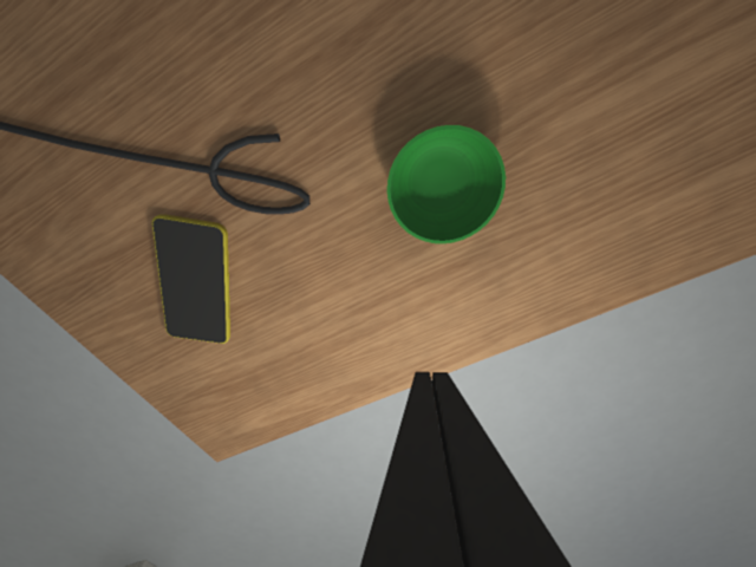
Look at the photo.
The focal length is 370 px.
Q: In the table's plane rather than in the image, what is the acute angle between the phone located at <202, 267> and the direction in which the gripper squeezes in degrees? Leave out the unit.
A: 81
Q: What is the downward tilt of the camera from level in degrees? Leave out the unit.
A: 61
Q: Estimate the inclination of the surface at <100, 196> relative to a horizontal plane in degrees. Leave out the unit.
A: 0
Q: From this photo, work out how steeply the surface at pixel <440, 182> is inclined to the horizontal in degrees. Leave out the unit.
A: 0
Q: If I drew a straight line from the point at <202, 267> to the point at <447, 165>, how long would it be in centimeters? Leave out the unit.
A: 25.5
